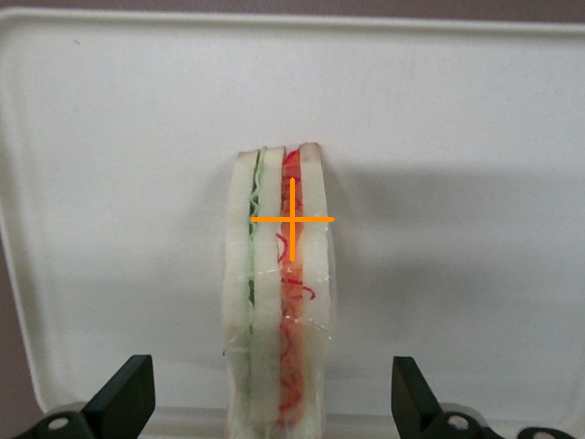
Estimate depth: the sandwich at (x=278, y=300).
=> 16.3 centimetres.
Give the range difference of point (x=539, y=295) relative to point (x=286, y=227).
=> 6.6 centimetres.
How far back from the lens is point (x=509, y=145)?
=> 22.1 centimetres.
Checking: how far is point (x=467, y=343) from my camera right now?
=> 25.6 centimetres.
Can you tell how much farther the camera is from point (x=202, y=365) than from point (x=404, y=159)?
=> 4.5 centimetres.
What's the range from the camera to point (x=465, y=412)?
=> 27.0 centimetres.
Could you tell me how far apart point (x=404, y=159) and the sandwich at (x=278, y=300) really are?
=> 11.4 centimetres.
